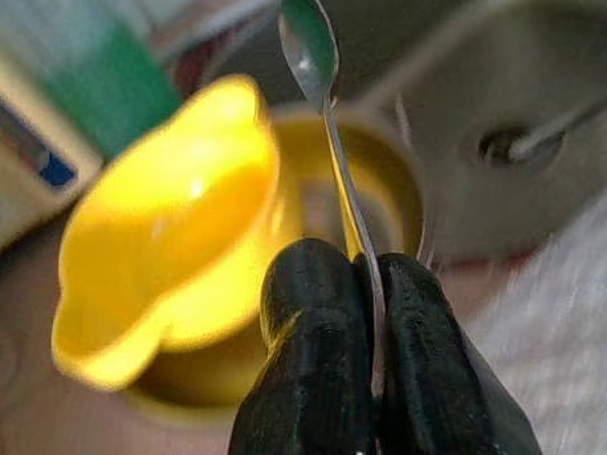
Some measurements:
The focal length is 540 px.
Q1. Distance of the point at (418, 96) relative to the point at (243, 121)?
A. 1320mm B. 657mm C. 2652mm D. 327mm
A1. D

Q2. Could you tell me how far apart the point at (495, 113) and the point at (85, 76) really are?
A. 1132mm B. 197mm C. 632mm D. 353mm
A2. D

Q3. how far behind the point at (17, 370), depth-wise, is the point at (418, 96)?
A. 478mm B. 249mm C. 130mm D. 919mm
A3. B

Q4. Am I right that the point at (460, 125) is closer to the camera than the point at (145, 181), or not?
A. Yes B. No
A4. B

